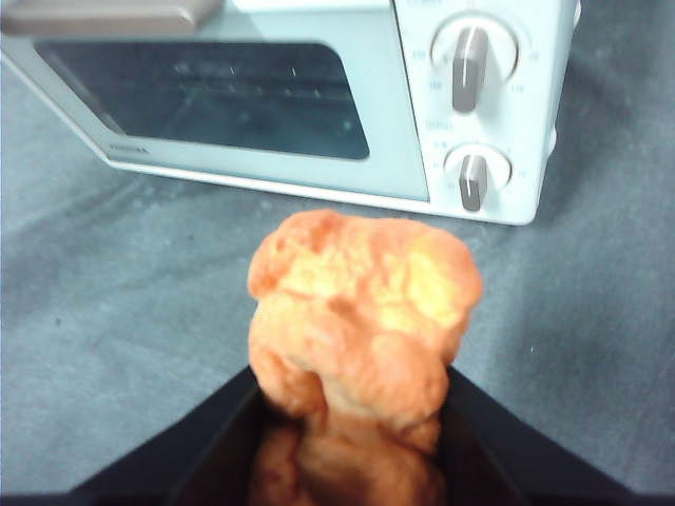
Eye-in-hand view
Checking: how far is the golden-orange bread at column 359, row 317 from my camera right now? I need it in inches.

Around 3.5 in.

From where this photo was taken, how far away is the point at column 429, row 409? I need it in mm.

Around 87 mm.

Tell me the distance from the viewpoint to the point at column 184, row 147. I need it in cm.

Around 37.3 cm.

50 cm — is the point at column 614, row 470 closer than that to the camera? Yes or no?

Yes.

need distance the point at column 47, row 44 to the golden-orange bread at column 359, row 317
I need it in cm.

Around 33.6 cm.

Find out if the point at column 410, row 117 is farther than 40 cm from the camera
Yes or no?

No.

